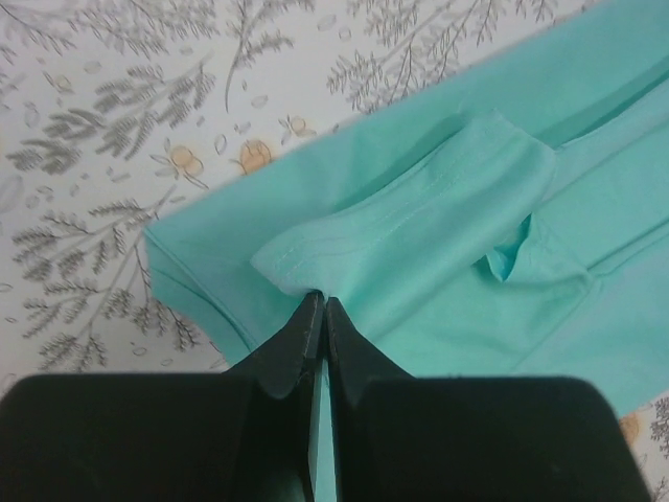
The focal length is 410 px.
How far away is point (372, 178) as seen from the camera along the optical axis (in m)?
0.226

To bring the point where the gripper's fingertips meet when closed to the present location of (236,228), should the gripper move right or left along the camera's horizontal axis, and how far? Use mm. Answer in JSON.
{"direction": "left", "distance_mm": 46}

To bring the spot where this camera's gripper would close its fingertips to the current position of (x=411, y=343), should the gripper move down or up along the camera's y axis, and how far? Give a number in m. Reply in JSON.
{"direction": "down", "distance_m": 0.032}

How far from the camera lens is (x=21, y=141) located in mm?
204

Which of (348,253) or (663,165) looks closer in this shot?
(348,253)

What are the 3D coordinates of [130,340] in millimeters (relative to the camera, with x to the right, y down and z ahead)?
(-106, 46, 220)

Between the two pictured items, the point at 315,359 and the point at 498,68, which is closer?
the point at 315,359

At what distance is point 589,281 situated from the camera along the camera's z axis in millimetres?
240

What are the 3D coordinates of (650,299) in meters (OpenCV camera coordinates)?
(0.203, 0.028, 0.253)

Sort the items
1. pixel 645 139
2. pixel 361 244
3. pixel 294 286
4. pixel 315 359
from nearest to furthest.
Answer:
pixel 315 359, pixel 294 286, pixel 361 244, pixel 645 139

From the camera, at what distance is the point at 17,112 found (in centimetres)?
20.3

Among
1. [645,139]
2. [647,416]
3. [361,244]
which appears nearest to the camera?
[361,244]

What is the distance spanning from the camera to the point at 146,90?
21.0 centimetres

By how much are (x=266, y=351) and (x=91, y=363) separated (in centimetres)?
17.4

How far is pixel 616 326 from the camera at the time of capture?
0.820 ft

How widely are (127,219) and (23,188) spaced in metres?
0.052

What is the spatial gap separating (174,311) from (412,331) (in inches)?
5.18

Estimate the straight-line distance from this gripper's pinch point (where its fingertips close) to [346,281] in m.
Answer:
0.041

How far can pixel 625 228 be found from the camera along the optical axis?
24.9 cm

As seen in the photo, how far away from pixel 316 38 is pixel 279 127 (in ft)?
0.168

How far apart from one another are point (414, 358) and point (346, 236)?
0.086 metres

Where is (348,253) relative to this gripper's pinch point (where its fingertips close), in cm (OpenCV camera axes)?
(1.2, -1.9, 4.4)

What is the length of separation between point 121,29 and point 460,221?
19.8 centimetres

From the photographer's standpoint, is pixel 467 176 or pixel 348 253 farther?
pixel 467 176

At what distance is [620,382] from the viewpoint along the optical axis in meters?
0.253

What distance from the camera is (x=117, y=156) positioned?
0.692 feet

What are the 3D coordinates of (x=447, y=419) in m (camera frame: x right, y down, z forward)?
(0.009, 0.013, 0.032)
